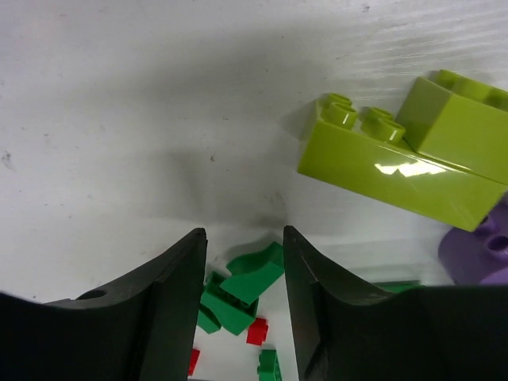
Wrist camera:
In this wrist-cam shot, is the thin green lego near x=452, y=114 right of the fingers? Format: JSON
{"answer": true}
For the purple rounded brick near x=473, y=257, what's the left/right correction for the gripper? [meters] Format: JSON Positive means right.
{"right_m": 0.092}
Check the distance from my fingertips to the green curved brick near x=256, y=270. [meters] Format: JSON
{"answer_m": 0.019}
